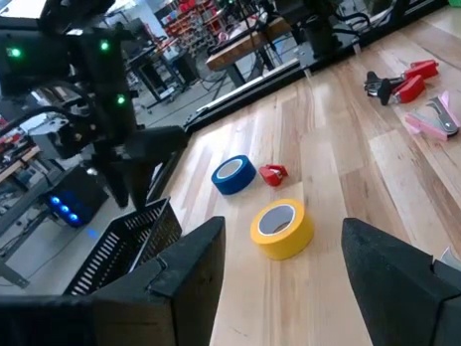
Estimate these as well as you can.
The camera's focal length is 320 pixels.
Were the two exactly the same model, which would appear tinier in this gripper's view, the yellow tape roll @ column 281, row 233 or the blue tape roll @ column 234, row 173?
the blue tape roll
If you spun the picture half a turn, which of the blue tape roll @ column 234, row 173 or the yellow tape roll @ column 281, row 233 would sit higher in the frame?
the yellow tape roll
